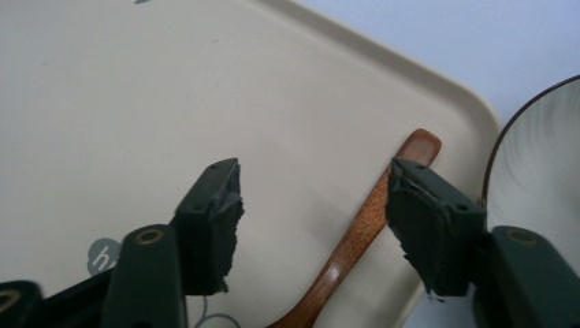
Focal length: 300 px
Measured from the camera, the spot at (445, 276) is 2.8 inches away.
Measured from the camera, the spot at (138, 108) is 7.1 inches away.
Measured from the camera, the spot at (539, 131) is 5.3 inches away.
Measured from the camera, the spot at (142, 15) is 8.4 inches away.
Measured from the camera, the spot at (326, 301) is 4.8 inches away.
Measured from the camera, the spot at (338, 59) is 7.2 inches away.
